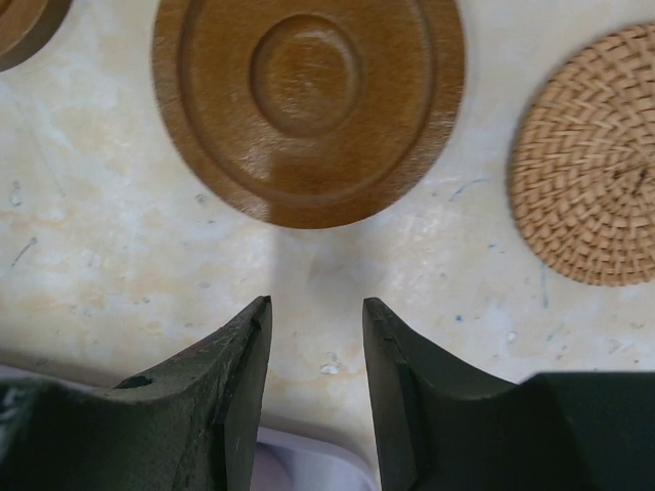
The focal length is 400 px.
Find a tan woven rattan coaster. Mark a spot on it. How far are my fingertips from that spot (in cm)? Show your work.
Where the fingertips would meet: pixel (317, 303), depth ≈ 14.9 cm
Tan woven rattan coaster: pixel (583, 169), depth ≈ 15.3 cm
Ahead = object depth - fingertip depth = 15.3 - 14.9 = 0.4 cm
Right of the fingertips ≈ 10.2 cm
Down from the fingertips ≈ -5.1 cm
Straight-line distance = √(ahead² + right² + down²) = √(0.4² + 10.2² + (-5.1)²) = 11.4 cm
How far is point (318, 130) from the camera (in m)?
0.146
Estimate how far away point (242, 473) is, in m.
0.094
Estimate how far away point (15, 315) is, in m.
0.182
